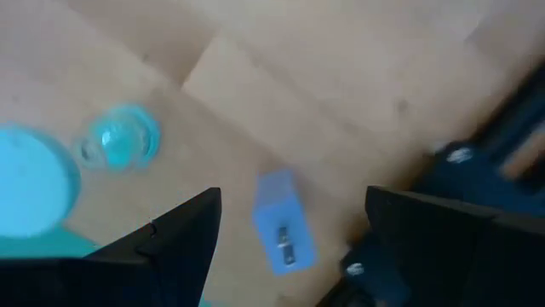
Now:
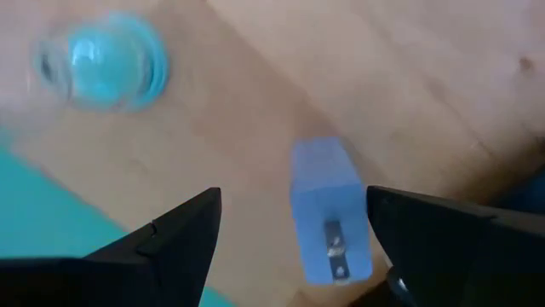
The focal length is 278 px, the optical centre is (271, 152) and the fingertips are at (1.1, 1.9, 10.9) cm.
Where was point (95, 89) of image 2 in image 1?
[115, 159]
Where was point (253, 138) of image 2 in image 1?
[225, 177]
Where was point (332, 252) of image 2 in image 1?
[283, 246]
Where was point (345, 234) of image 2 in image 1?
[289, 233]
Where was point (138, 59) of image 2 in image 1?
[140, 134]
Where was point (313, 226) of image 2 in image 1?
[269, 231]
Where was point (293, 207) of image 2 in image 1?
[253, 220]
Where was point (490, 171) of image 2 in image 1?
[394, 180]
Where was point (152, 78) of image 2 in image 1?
[149, 145]
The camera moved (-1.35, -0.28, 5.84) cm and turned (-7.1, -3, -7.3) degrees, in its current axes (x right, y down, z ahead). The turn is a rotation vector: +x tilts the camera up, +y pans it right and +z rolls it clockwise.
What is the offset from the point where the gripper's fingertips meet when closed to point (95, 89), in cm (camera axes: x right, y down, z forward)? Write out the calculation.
Same point in image 1: (115, 159)
Lens distortion: small
With the camera's turn undone = (115, 159) rotated by (7.1, 3, 7.3) degrees = (135, 106)
Parallax in x = 135 − 95 = 40 px
Pixels from centre = 135 − 271 = -136 px
Depth = (focal length × move right − pixels from centre × move ahead) ÷ parallax = (278 × (-1.35) − (-136) × 5.84) ÷ 40 = (-375.3 − (-794.24)) ÷ 40 = 418.94 ÷ 40 = 10.5 cm
Right of the camera = (x − centre x) × depth ÷ focal length = (95 − 271) × 10.5 ÷ 278 = -6.6 cm
Down from the camera = (y − centre y) × depth ÷ focal length = (89 − 152) × 10.5 ÷ 278 = -2.4 cm
From the fingertips = (right, down, depth) − fingertips = (-6.6, -2.4, 10.5) − (1.1, 1.9, 10.9) = (-7.7, -4.3, -0.4) cm
Would closing now pinch that exact spot? no
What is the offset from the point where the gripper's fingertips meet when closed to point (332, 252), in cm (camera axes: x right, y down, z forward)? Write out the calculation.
Same point in image 1: (283, 246)
Lens distortion: small
With the camera's turn undone = (283, 246) rotated by (7.1, 3, 7.3) degrees = (287, 211)
Parallax in x = 287 − 332 = -45 px
Pixels from centre = 287 − 271 = 16 px
Depth = (focal length × move right − pixels from centre × move ahead) ÷ parallax = (278 × (-1.35) − 16 × 5.84) ÷ (-45) = (-375.3 − 93.44) ÷ (-45) = -468.74 ÷ (-45) = 10.4 cm
Right of the camera = (x − centre x) × depth ÷ focal length = (332 − 271) × 10.4 ÷ 278 = 2.3 cm
Down from the camera = (y − centre y) × depth ÷ focal length = (252 − 152) × 10.4 ÷ 278 = 3.7 cm
From the fingertips = (right, down, depth) − fingertips = (2.3, 3.7, 10.4) − (1.1, 1.9, 10.9) = (1.2, 1.8, -0.5) cm
Would closing now pinch that exact spot? maybe
